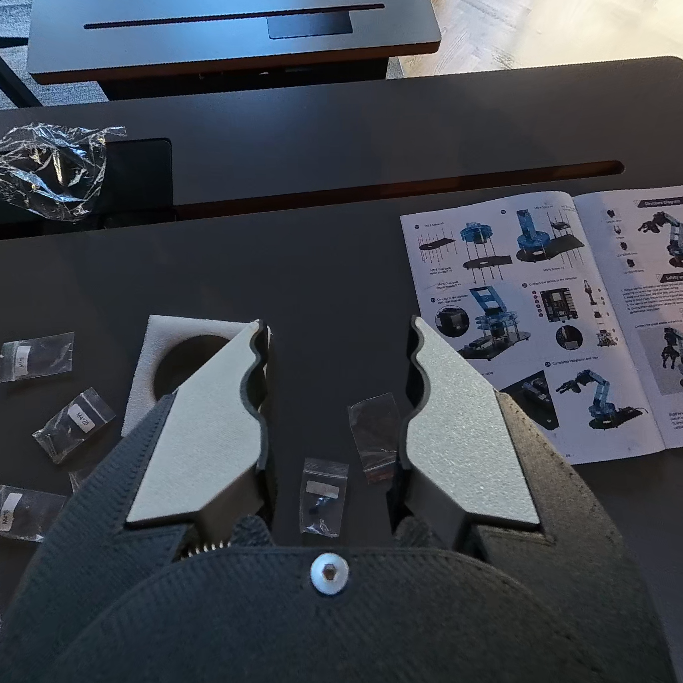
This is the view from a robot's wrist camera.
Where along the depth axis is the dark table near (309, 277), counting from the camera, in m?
Roughly 0.347 metres.
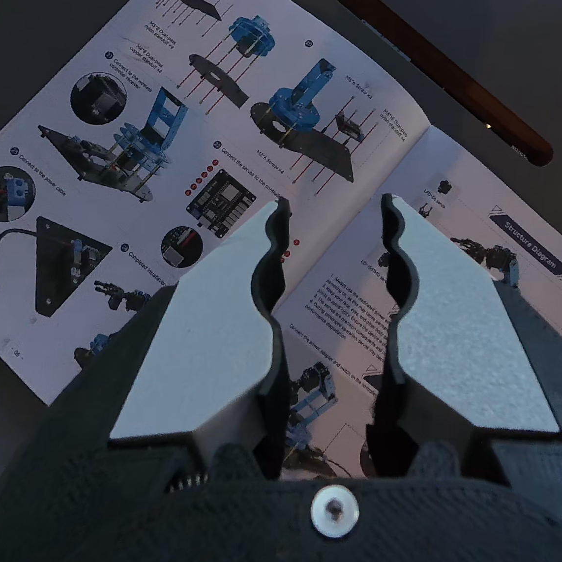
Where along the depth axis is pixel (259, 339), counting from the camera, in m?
Roughly 0.083 metres.
